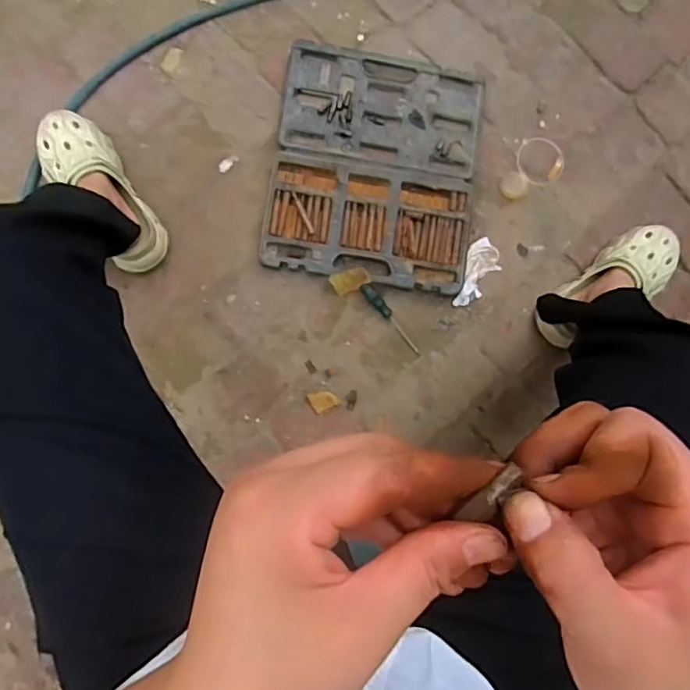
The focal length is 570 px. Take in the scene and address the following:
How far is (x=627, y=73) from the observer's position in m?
1.03

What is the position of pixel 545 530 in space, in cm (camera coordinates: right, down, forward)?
(6.3, 5.8, 18.1)

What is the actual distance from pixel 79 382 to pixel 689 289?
0.96 m

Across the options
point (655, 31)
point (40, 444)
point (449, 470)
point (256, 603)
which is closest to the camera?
point (256, 603)

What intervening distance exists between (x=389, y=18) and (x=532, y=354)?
0.64 m

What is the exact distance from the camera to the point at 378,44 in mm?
996

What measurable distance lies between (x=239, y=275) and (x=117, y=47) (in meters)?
0.44

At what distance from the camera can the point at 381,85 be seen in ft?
3.19

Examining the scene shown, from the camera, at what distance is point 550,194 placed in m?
0.99

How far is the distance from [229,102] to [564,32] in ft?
2.00

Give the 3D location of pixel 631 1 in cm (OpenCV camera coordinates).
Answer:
(52.0, -62.3, 104.2)

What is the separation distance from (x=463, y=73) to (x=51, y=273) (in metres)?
0.78

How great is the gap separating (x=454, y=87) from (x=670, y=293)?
0.51 m

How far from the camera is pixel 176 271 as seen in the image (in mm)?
932

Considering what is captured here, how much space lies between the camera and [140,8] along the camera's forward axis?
0.97m

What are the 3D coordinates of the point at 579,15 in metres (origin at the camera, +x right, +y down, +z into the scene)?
(0.423, -0.594, 1.034)

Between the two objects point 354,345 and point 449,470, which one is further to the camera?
point 354,345

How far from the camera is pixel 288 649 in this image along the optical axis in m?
0.17

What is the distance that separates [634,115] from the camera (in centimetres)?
102.6

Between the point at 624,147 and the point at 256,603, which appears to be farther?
the point at 624,147

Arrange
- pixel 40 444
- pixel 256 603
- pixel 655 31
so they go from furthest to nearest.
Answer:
1. pixel 655 31
2. pixel 40 444
3. pixel 256 603

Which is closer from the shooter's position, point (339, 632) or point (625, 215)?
point (339, 632)

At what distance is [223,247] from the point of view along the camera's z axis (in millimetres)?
951
